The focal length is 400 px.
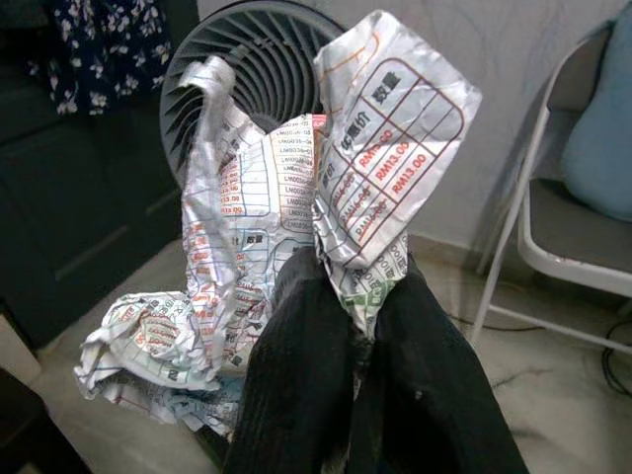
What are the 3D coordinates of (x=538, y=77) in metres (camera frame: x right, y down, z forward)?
(0.498, -0.348, 0.886)

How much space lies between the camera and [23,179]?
844 millimetres

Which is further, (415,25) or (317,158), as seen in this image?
(415,25)

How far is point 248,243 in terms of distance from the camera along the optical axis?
99mm

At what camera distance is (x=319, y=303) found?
0.060m

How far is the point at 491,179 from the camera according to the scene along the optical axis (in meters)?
1.034

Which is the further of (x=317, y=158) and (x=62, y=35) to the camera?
(x=62, y=35)

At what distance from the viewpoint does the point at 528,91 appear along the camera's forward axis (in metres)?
0.906

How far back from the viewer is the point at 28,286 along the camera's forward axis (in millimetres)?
894

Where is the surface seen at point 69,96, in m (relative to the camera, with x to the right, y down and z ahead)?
(-0.512, -0.290, 0.840)

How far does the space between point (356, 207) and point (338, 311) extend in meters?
0.016

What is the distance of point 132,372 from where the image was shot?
9.1 centimetres

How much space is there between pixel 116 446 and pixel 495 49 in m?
1.173

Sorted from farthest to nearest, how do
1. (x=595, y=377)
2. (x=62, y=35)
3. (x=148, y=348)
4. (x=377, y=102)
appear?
1. (x=595, y=377)
2. (x=62, y=35)
3. (x=148, y=348)
4. (x=377, y=102)

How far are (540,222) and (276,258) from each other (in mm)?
804

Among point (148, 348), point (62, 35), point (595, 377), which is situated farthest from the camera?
point (595, 377)

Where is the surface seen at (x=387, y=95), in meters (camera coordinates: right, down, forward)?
(0.011, -0.021, 0.060)

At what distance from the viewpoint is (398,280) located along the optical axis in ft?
0.217

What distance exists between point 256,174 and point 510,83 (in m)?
0.990

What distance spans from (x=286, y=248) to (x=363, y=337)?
0.136 feet

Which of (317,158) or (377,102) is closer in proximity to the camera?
(377,102)

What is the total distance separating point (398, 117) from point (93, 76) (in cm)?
90.9

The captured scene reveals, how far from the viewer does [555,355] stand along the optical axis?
93.6 cm
